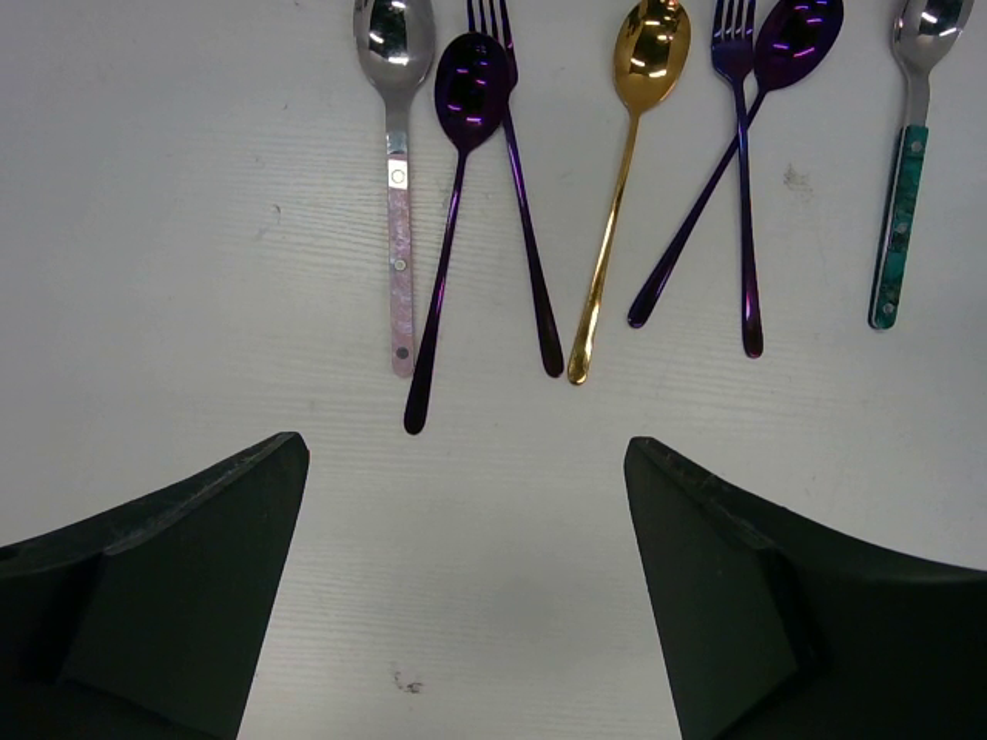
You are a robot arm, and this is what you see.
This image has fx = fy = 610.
**Which side of the crossed purple fork at [744, 202] is the teal-handled spoon at [902, 202] on, left or right?**
Right.

**Suppose a pointer is wrongly resting on the gold spoon at [617, 202] instead of the purple spoon at [455, 202]. To fix it, should it slide right or left in the picture?**
Left.

**If I tell a helper to swap the purple spoon at [455, 202] with the teal-handled spoon at [902, 202], in which direction would they carry the teal-handled spoon at [902, 202] across the image, right or left?**
Left.

**Would the crossed purple fork at [744, 202] get closer to the centre if the camera's view shifted left?**
No.

